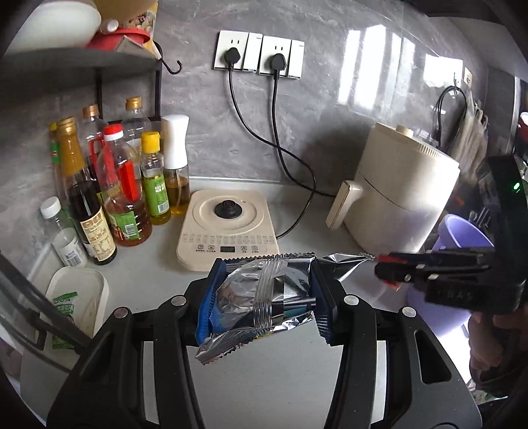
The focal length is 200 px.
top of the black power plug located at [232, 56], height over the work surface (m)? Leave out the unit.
0.340

